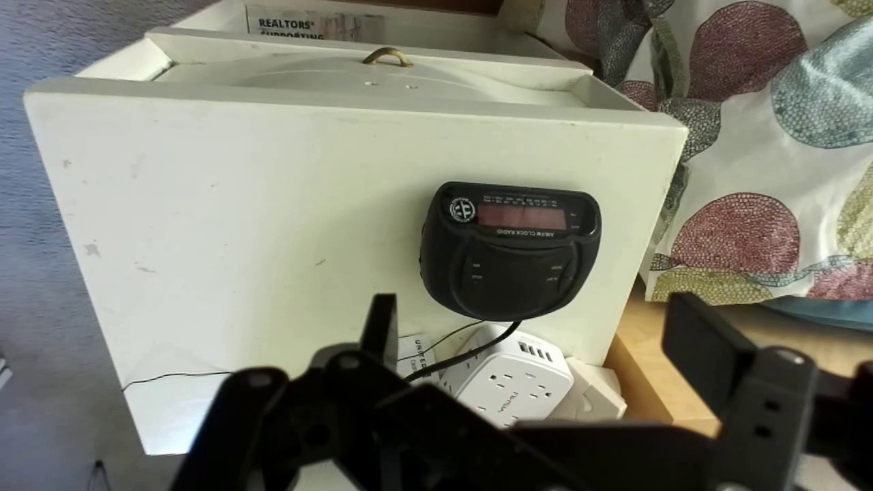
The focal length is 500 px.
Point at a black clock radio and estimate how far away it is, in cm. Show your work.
Position in the image: (510, 237)
Edges: (421, 247), (594, 261)
Apparent size = √((594 - 421)² + (261 - 247)²) = 174 px
True size ≈ 13.2 cm
Depth = focal length × true size / apparent size = 500 × 13.2 / 174 = 37.9 cm
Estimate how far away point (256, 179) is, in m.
0.356
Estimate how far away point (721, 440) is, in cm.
8.1
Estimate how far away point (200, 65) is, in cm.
48.4
